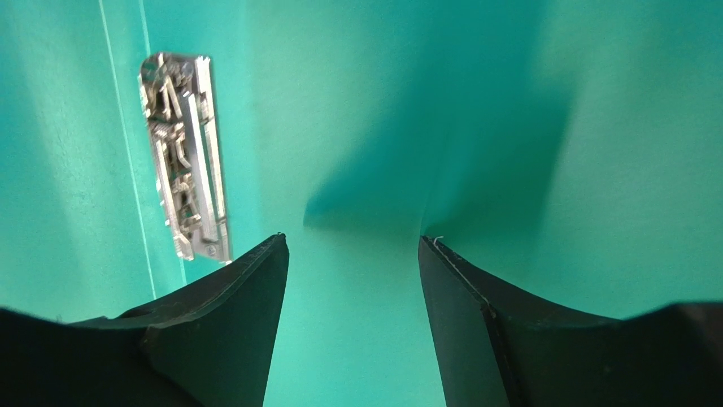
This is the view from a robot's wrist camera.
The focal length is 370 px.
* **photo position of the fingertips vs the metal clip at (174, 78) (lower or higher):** Lower
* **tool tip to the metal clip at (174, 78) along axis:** 0.053 m
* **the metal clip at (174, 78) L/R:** Left
